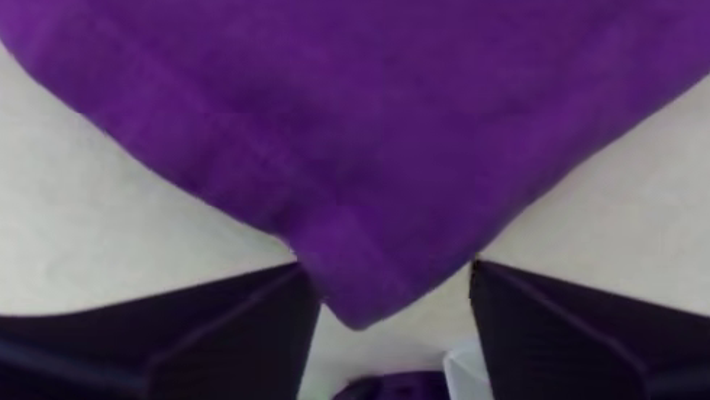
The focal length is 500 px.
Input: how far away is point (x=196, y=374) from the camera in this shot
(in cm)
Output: That's 5.3 centimetres.
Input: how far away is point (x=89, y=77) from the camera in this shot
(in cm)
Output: That's 7.5 centimetres.
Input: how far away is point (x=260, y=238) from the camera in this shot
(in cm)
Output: That's 11.3 centimetres.
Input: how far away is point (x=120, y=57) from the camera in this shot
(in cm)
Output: That's 7.4 centimetres.
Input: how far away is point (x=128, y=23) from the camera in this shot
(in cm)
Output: That's 7.1 centimetres.
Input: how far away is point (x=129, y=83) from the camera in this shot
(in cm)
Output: That's 7.7 centimetres.
